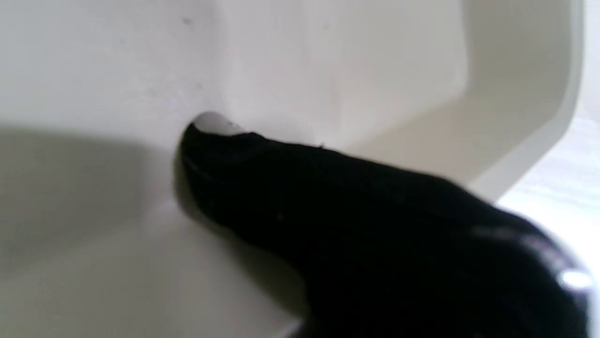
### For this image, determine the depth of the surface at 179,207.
About 0.126 metres.

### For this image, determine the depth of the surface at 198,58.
About 0.116 metres.

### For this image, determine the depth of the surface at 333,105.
About 0.157 metres.

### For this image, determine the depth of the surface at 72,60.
About 0.095 metres.

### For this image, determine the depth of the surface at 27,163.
About 0.094 metres.

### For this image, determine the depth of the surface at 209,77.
About 0.120 metres.

